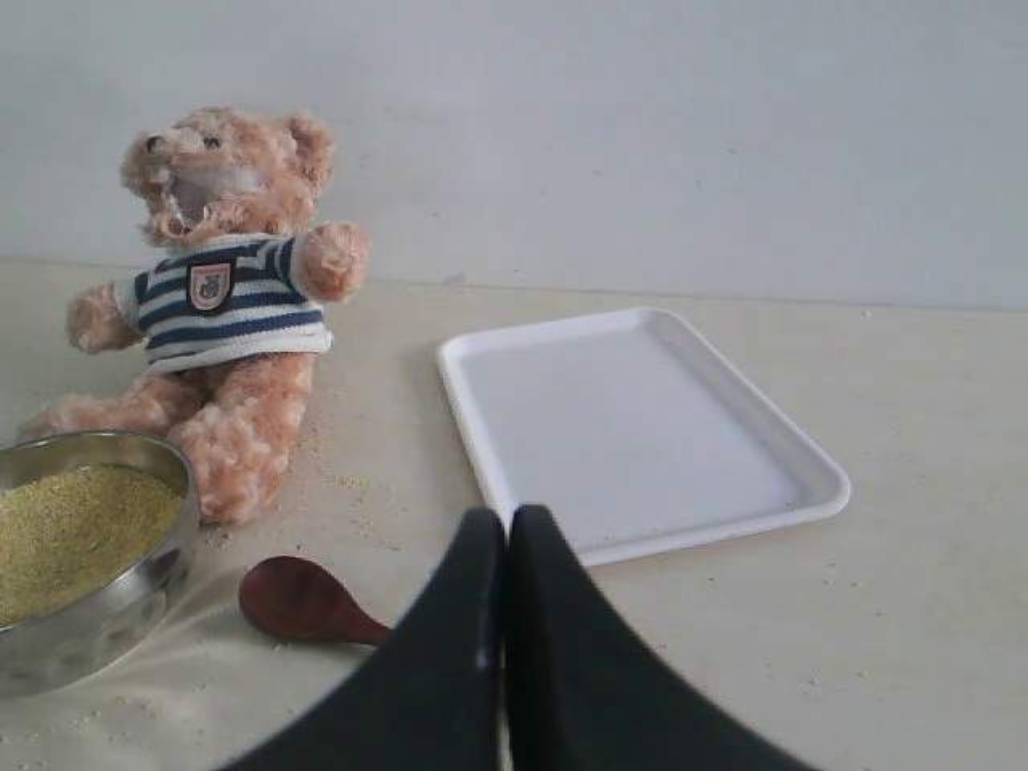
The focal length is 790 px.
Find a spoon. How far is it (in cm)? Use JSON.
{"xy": [294, 601], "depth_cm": 37.5}
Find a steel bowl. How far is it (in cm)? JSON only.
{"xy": [55, 649], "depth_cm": 31.1}
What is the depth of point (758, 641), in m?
0.359
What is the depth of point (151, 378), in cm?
45.9
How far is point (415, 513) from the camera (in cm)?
44.4
